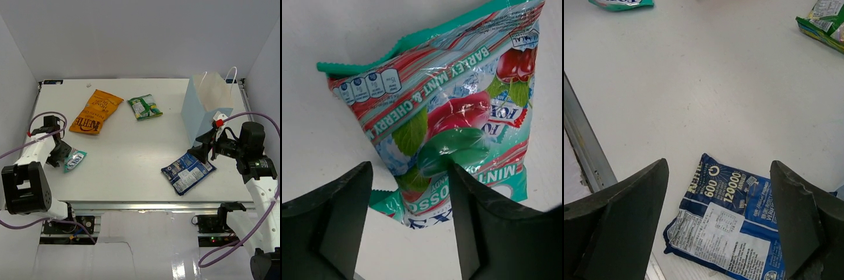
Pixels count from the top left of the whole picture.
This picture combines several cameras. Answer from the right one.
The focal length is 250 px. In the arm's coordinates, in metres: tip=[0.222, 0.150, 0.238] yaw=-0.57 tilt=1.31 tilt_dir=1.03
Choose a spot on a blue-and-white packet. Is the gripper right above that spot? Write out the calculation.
Blue-and-white packet: pixel (723, 231)
Where the gripper would land: (738, 212)
Gap right in the picture: about -0.018 m
Gap up in the picture: about -0.024 m
Picture right, in the arm's axes = (cos(yaw), sin(yaw)) = (cos(-0.57), sin(-0.57)) = (0.842, -0.540)
Picture up, in the arm's axes = (-sin(yaw), cos(yaw)) = (0.540, 0.842)
Move = gap right * picture right + gap up * picture up = -0.018 * (0.842, -0.540) + (-0.024) * (0.540, 0.842) = (-0.028, -0.010) m
Goal = tip + move = (0.222, 0.150) + (-0.028, -0.010) = (0.194, 0.140) m
Length of the move = sqrt((-0.028)^2 + (-0.010)^2) = 0.030 m
Lined up (within 0.02 m)? 0.030 >= 0.02, so no
